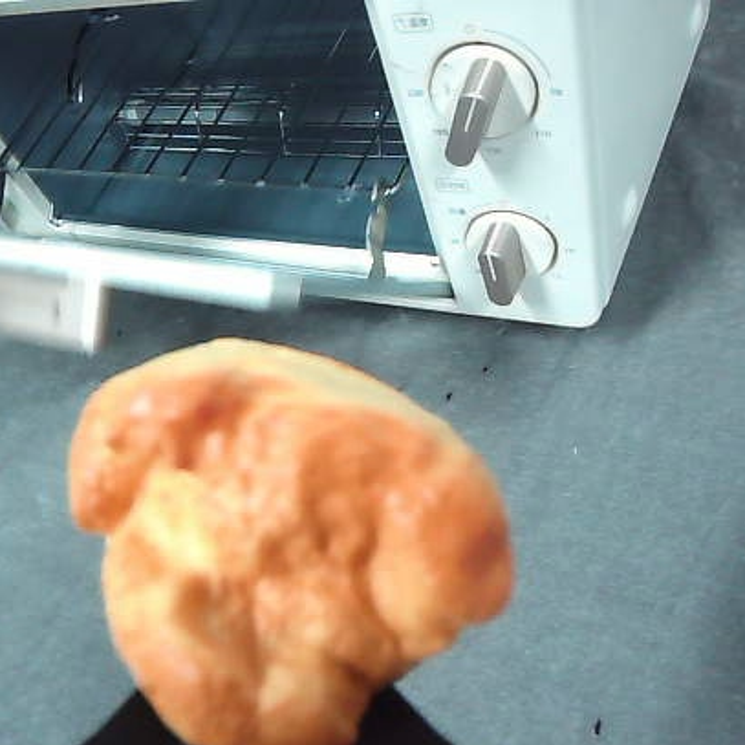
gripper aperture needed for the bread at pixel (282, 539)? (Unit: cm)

~4.4 cm

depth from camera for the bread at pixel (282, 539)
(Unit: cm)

~8.0 cm

